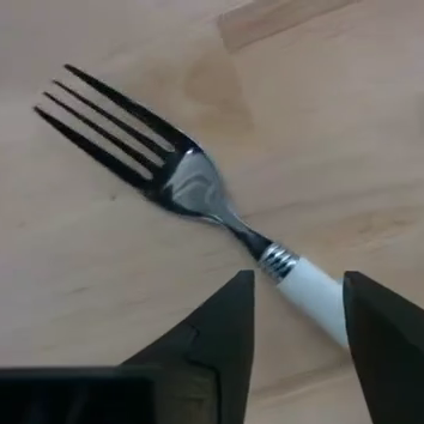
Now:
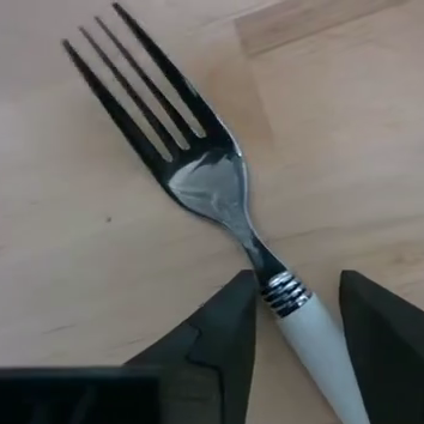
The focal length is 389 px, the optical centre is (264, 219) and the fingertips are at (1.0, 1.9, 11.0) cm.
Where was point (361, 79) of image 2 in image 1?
[332, 68]
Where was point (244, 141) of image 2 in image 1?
[227, 129]
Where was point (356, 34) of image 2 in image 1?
[327, 27]
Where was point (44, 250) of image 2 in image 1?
[58, 228]
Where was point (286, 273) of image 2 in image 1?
[274, 244]
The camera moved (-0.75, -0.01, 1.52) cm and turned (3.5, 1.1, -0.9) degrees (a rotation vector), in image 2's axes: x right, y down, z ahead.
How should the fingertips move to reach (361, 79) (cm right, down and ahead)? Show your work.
Match in image 1: (332, 68)
Lens distortion: small
With the camera's turn undone = (332, 68) rotated by (-3.5, -1.1, 0.9) degrees = (325, 96)
Disparity in x = 325 - 361 = -36 px
Pixels from centre = 325 - 264 = 61 px
Depth = (focal length * move right - pixels from centre * move ahead) / disparity = (389 * (-0.75) - 61 * 1.52) / (-36) = (-291.75 - 92.72) / (-36) = -384.47 / (-36) = 10.7 cm
Right of the camera = (x - centre x) * depth / focal length = (361 - 264) * 10.7 / 389 = 2.7 cm
Down from the camera = (y - centre y) * depth / focal length = (79 - 219) * 10.7 / 389 = -3.9 cm
From the fingertips = (right, down, depth) - fingertips = (2.7, -3.9, 10.7) - (1.0, 1.9, 11.0) = (1.7, -5.8, -0.3) cm
Between the fingers? no
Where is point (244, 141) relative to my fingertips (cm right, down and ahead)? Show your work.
Match in image 1: (227, 129)
Lens distortion: small
With the camera's turn undone = (227, 129) rotated by (-3.5, -1.1, 0.9) degrees = (221, 153)
Disparity in x = 221 - 244 = -23 px
Pixels from centre = 221 - 264 = -43 px
Depth = (focal length * move right - pixels from centre * move ahead) / disparity = (389 * (-0.75) - (-43) * 1.52) / (-23) = (-291.75 - (-65.36)) / (-23) = -226.39 / (-23) = 9.8 cm
Right of the camera = (x - centre x) * depth / focal length = (244 - 264) * 9.8 / 389 = -0.5 cm
Down from the camera = (y - centre y) * depth / focal length = (141 - 219) * 9.8 / 389 = -2.0 cm
From the fingertips = (right, down, depth) - fingertips = (-0.5, -2.0, 9.8) - (1.0, 1.9, 11.0) = (-1.5, -3.9, -1.2) cm
Between the fingers? no
